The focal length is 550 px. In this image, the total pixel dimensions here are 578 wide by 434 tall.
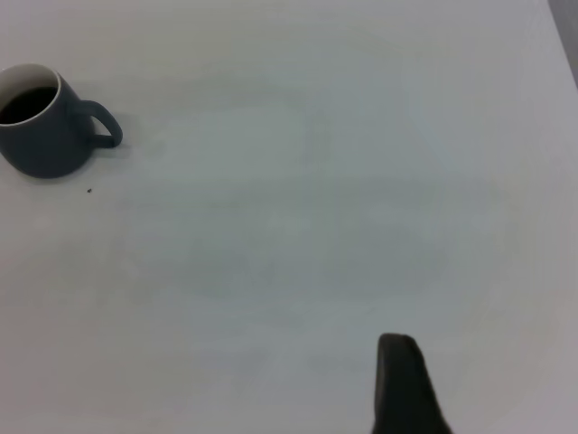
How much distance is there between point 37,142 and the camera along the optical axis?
51.8 centimetres

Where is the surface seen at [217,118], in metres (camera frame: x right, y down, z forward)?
(-0.073, -0.113, 0.603)

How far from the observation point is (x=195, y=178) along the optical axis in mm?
568

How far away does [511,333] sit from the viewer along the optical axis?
47.1 cm

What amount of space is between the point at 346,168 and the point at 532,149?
0.625 ft

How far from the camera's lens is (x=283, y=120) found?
1.954ft

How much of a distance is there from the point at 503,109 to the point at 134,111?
1.316 ft

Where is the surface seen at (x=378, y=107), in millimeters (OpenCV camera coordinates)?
(103, -125, 601)

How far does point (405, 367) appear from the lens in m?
0.107

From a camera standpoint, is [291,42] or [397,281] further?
[291,42]

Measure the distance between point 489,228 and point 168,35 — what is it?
17.00 inches

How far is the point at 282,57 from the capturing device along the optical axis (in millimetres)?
644

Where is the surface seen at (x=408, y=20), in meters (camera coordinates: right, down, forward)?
(0.150, -0.243, 0.668)

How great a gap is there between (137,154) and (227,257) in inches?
6.30

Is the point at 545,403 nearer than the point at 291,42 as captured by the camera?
Yes

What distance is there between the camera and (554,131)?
57.7 centimetres

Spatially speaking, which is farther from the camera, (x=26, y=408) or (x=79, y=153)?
(x=79, y=153)

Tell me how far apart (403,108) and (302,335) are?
27.7 centimetres

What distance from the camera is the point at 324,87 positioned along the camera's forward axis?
2.029 feet

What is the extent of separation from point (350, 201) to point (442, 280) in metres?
0.115

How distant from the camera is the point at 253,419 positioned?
44.2cm
